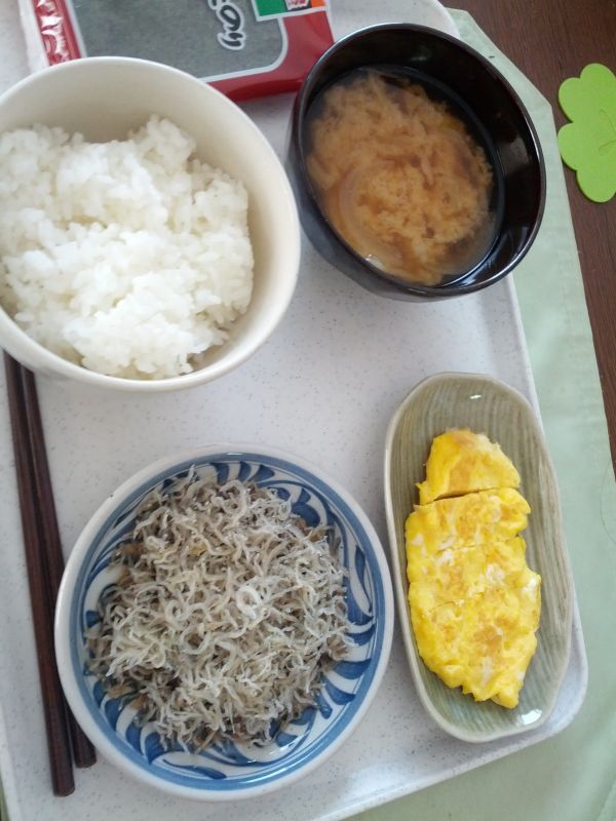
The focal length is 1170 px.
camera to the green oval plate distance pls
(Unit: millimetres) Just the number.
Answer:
559
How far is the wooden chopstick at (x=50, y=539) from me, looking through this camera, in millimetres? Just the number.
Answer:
476
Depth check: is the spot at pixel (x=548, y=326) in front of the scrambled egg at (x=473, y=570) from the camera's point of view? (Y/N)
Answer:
N
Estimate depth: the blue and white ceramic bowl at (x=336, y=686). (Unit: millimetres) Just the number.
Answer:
503
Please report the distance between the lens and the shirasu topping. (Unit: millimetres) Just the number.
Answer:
485
